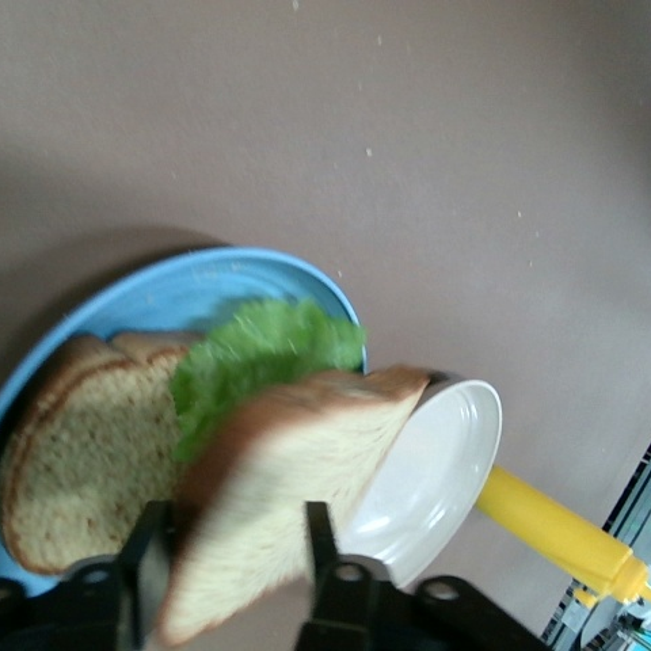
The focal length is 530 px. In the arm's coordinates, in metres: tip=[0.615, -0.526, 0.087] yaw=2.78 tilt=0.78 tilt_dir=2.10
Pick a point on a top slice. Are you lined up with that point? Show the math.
Top slice: at (293, 475)
Spot straight below the gripper: (237, 530)
Error right in the image ≈ 0.019 m
Error up in the image ≈ 0.014 m
Image right, in the arm's axes = (cos(yaw), sin(yaw)) = (cos(2.78), sin(2.78)) = (-0.935, 0.354)
Image up, in the arm's axes = (-sin(yaw), cos(yaw)) = (-0.354, -0.935)
Move = error right × image right + error up × image up = 0.019 × (-0.935, 0.354) + 0.014 × (-0.354, -0.935) = (-0.023, -0.006) m
New position = tip + move = (0.615, -0.526) + (-0.023, -0.006) = (0.592, -0.532) m
Distance to move = √((-0.023)² + (-0.006)²) = 0.024 m
Lined up (within 0.02 m)? 0.024 ≥ 0.02, so no
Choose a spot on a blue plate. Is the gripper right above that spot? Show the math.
Blue plate: at (172, 292)
Spot straight below the gripper: (237, 530)
Error right in the image ≈ 0.030 m (as if seen from straight overhead; perspective puts the point's pixel left of the landing spot)
Error up in the image ≈ 0.040 m
Image right, in the arm's axes = (cos(yaw), sin(yaw)) = (cos(2.78), sin(2.78)) = (-0.935, 0.354)
Image up, in the arm's axes = (-sin(yaw), cos(yaw)) = (-0.354, -0.935)
Move = error right × image right + error up × image up = 0.030 × (-0.935, 0.354) + 0.040 × (-0.354, -0.935) = (-0.042, -0.027) m
New position = tip + move = (0.615, -0.526) + (-0.042, -0.027) = (0.573, -0.553) m
Distance to move = √((-0.042)² + (-0.027)²) = 0.050 m
Lined up (within 0.02 m)? 0.050 ≥ 0.02, so no
